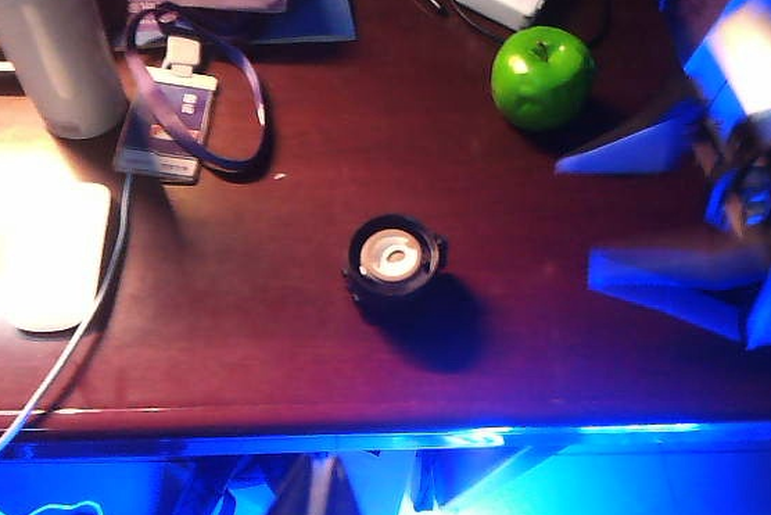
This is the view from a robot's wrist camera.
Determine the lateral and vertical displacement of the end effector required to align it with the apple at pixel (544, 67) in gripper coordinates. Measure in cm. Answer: Right by 13.1 centimetres / down by 5.9 centimetres
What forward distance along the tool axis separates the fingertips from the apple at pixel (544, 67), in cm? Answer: 42.2 centimetres
